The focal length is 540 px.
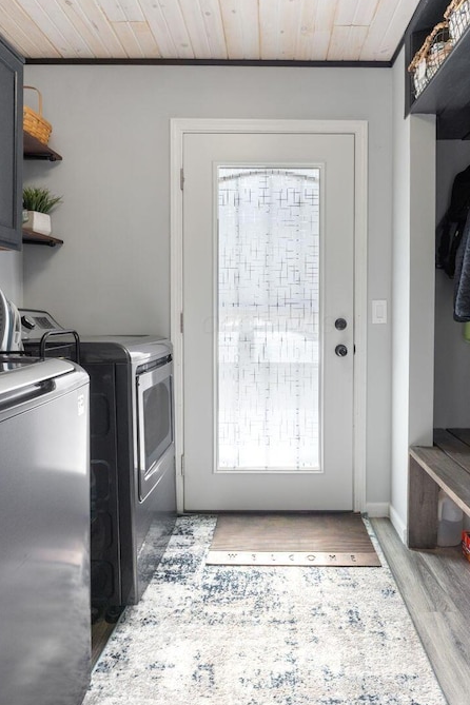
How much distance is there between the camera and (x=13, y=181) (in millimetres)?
1832

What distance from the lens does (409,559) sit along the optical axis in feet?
7.54

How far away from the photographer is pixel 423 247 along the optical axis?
2317 millimetres

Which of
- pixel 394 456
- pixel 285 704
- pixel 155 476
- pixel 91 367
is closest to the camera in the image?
pixel 285 704

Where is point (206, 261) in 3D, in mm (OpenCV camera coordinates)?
(-143, -459, 2725)

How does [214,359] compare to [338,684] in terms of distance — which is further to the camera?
[214,359]

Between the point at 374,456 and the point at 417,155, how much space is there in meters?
1.48

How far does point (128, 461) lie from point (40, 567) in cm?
72

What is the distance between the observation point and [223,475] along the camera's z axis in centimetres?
283

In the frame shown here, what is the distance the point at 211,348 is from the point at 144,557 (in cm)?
106

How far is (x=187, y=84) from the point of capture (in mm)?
2671

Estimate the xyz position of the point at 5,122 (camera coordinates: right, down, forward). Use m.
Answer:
(-0.73, -0.74, 1.75)

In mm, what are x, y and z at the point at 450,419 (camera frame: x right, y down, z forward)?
(1075, 334, 2660)

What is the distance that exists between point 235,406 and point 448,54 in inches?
71.0

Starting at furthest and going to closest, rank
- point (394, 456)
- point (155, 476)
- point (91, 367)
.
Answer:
point (394, 456) → point (155, 476) → point (91, 367)

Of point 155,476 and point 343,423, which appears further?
point 343,423

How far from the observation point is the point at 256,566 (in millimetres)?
2282

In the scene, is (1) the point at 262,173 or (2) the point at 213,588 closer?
(2) the point at 213,588

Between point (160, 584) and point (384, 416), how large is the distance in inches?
52.2

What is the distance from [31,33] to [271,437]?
2.21 meters

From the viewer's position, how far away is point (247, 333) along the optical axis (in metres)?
2.75

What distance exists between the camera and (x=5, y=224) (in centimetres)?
180

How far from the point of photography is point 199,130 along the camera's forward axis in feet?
8.77
